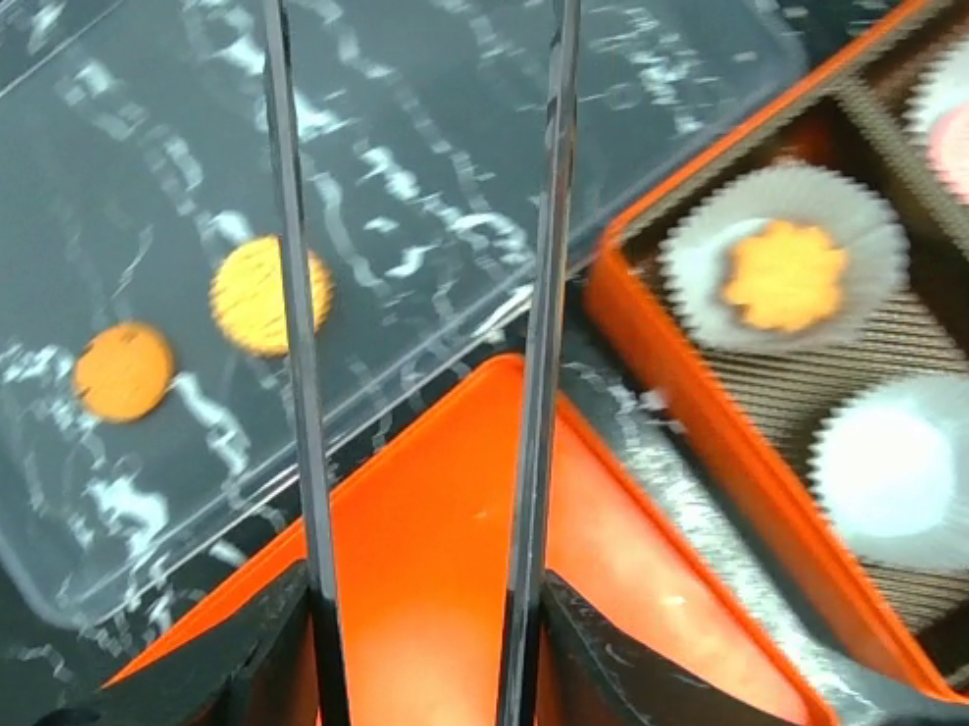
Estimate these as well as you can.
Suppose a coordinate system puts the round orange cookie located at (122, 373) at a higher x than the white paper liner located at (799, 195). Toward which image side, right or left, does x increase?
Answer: left
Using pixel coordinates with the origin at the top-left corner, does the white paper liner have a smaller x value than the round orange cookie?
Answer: no
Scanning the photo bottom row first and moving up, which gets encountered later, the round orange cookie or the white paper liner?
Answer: the white paper liner
